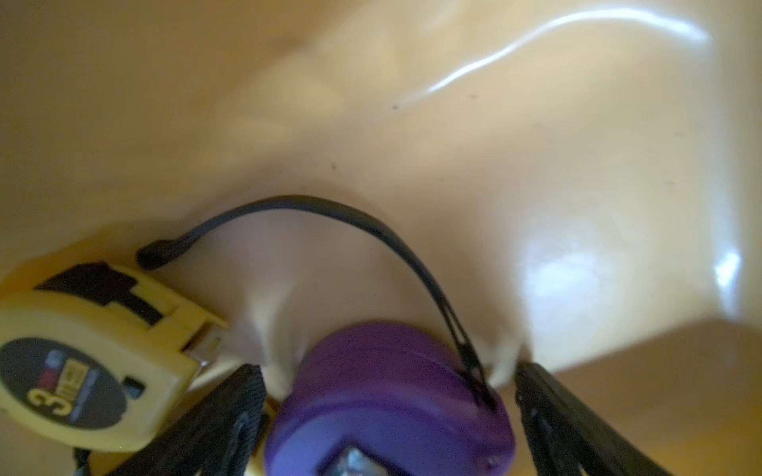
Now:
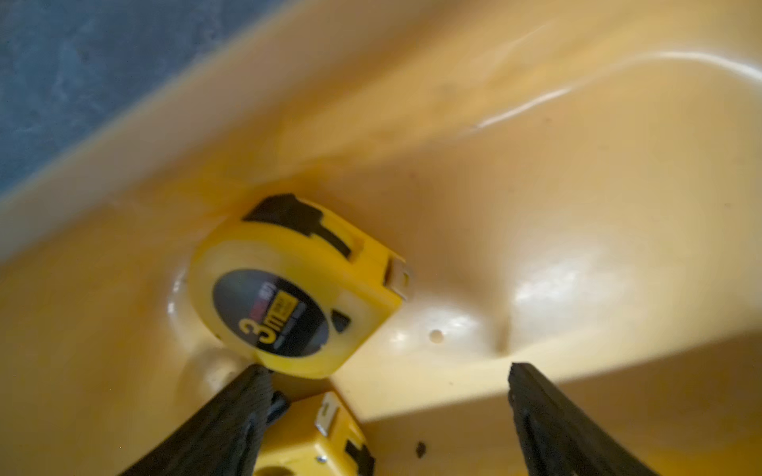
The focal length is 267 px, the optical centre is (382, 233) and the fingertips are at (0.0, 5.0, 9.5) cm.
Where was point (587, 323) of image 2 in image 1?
[537, 320]
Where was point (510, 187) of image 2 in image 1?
[441, 173]
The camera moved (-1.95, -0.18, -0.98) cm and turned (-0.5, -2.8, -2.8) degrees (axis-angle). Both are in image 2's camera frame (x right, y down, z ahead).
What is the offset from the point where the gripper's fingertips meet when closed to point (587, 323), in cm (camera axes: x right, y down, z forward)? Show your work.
In image 1: (537, 320)
Lens distortion: small
Without the rotation = (537, 320) rotated by (0.5, 2.8, 2.8) degrees = (550, 328)
Shift in x = 550 - 587 = -37 px
Pixels from centre = 550 - 382 = 168 px
Depth = (focal length · move right - pixels from centre · move ahead) / shift = (267 · (-1.95) - 168 · (-0.98)) / (-37) = (-520.65 - (-164.64)) / (-37) = -356.01 / (-37) = 9.6 cm
Right of the camera = (x - centre x) · depth / focal length = (587 - 382) · 9.6 / 267 = 7.4 cm
Down from the camera = (y - centre y) · depth / focal length = (323 - 233) · 9.6 / 267 = 3.2 cm
Offset = (right, down, depth) - fingertips = (7.4, 3.2, 9.6) - (0.0, 5.0, 9.5) = (7.4, -1.8, 0.1) cm
Between the fingers? no
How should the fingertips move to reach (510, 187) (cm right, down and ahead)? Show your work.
In image 1: (441, 173)
Lens distortion: small
Without the rotation = (441, 173) rotated by (0.5, 2.8, 2.8) degrees = (458, 173)
Shift in x = 458 - 510 = -52 px
Pixels from centre = 458 - 382 = 76 px
Depth = (focal length · move right - pixels from centre · move ahead) / shift = (267 · (-1.95) - 76 · (-0.98)) / (-52) = (-520.65 - (-74.48)) / (-52) = -446.17 / (-52) = 8.6 cm
Right of the camera = (x - centre x) · depth / focal length = (510 - 382) · 8.6 / 267 = 4.1 cm
Down from the camera = (y - centre y) · depth / focal length = (187 - 233) · 8.6 / 267 = -1.5 cm
Offset = (right, down, depth) - fingertips = (4.1, -1.5, 8.6) - (0.0, 5.0, 9.5) = (4.1, -6.5, -0.9) cm
Between the fingers? no
